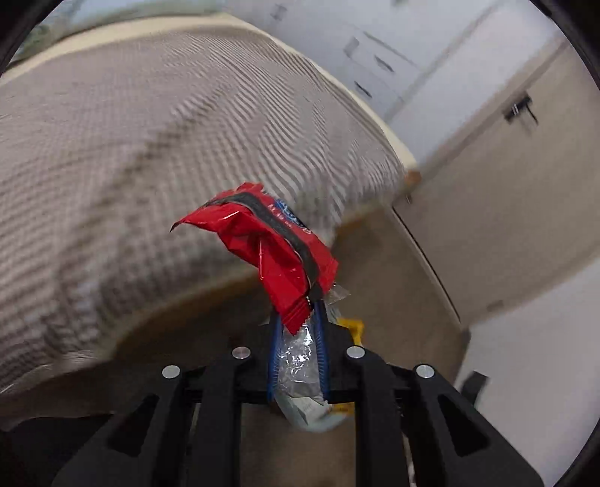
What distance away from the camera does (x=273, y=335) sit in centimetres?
8.4

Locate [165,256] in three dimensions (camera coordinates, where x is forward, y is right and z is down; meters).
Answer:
(0.178, -0.113, 0.004)

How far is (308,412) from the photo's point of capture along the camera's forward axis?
0.378 metres

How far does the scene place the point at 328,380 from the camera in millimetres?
65

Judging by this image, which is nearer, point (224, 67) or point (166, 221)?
point (166, 221)

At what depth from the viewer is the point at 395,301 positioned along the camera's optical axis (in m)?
0.916

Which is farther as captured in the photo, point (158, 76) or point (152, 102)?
point (158, 76)

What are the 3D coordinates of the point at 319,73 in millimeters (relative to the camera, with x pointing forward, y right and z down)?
(531, 68, -528)

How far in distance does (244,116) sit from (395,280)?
920 millimetres

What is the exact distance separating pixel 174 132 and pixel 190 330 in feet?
1.573

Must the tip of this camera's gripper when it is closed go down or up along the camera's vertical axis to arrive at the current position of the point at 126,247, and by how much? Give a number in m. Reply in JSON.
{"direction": "up", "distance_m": 0.038}

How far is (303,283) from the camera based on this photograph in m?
0.102

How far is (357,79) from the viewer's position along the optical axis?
987mm

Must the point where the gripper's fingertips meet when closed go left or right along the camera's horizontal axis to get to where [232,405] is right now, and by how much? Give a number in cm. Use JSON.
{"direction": "left", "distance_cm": 1.7}

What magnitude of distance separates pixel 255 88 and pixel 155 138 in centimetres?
25.8

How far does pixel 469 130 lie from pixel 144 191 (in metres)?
1.180

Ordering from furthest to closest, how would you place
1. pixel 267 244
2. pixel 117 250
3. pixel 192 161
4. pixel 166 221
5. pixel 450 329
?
pixel 450 329 > pixel 192 161 > pixel 166 221 > pixel 117 250 > pixel 267 244

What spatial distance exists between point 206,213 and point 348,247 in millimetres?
872

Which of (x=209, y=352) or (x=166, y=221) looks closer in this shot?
(x=166, y=221)

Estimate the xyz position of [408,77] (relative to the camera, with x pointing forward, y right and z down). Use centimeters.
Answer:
(80.1, 55.2, -86.3)

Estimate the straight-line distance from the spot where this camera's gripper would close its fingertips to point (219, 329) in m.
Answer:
0.508

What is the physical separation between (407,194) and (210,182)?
1.133 meters

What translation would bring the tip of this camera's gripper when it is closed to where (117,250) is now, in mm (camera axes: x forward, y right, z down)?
(13, -143, -36)

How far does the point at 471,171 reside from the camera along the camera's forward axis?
79.5 centimetres

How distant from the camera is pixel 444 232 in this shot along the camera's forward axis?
1.012 m

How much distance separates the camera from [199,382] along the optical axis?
0.209 ft

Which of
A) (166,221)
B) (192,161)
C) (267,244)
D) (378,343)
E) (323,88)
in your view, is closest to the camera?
(267,244)
